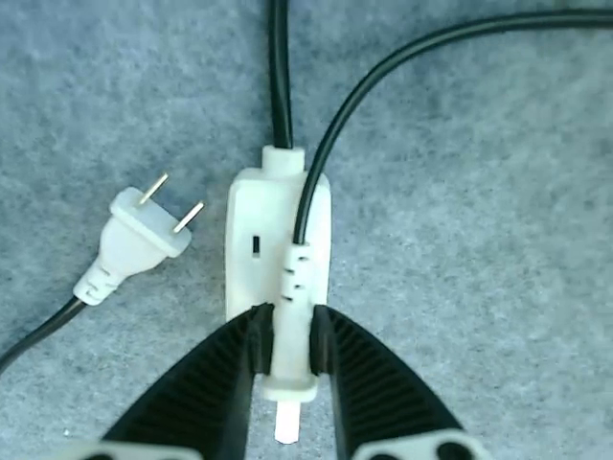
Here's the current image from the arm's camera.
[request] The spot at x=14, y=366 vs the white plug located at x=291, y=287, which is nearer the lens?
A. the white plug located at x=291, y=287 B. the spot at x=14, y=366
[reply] A
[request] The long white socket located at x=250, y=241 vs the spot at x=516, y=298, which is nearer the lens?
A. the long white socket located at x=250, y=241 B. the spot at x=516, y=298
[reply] A
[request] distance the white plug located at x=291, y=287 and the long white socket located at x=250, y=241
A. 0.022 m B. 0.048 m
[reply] A
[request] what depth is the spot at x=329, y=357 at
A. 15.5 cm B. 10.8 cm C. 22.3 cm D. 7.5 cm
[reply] B
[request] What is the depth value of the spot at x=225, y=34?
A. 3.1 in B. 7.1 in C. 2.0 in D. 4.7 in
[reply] D
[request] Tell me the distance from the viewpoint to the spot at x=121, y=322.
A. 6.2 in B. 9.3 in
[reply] A
